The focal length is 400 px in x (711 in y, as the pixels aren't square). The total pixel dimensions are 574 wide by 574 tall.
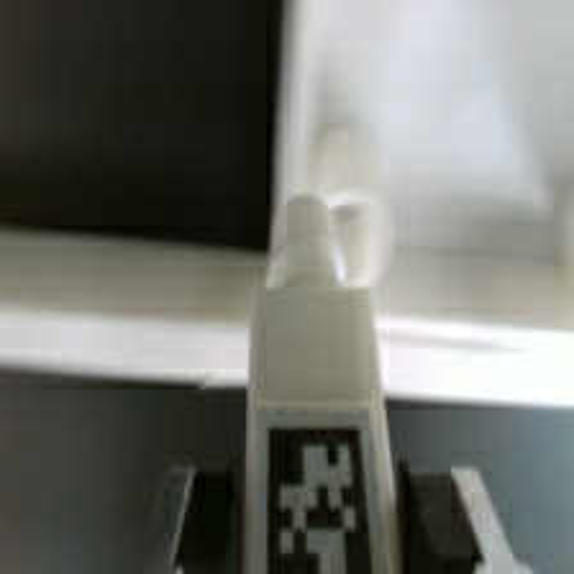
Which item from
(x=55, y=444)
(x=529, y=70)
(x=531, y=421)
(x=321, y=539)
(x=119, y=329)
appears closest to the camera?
(x=321, y=539)

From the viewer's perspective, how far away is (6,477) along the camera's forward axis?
29.1 cm

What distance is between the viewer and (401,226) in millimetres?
189

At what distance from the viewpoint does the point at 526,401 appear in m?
0.189

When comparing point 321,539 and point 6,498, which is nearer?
point 321,539

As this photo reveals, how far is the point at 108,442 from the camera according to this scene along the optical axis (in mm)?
269

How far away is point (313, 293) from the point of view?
0.290ft

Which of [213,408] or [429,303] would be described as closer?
[429,303]

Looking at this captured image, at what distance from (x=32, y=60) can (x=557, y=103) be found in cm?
21.4

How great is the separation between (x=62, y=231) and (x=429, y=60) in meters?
0.176

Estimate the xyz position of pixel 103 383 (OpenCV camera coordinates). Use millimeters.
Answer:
(-113, 34, 246)

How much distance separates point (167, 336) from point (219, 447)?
0.309 feet

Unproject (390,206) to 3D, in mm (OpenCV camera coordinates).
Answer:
(45, -20, 185)

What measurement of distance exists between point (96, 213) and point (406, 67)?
14.7 centimetres

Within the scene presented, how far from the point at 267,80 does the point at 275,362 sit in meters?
0.101

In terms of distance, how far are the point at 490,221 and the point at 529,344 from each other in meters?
0.034

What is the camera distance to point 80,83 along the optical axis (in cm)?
17.1

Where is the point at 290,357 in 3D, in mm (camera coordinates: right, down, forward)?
(0, 9, 83)

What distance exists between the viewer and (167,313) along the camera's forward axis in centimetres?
18.2

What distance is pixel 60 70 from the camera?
169 mm

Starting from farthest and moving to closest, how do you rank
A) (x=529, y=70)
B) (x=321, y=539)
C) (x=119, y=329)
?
(x=119, y=329) → (x=529, y=70) → (x=321, y=539)

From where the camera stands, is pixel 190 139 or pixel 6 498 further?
pixel 6 498

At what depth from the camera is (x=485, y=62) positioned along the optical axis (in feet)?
0.516
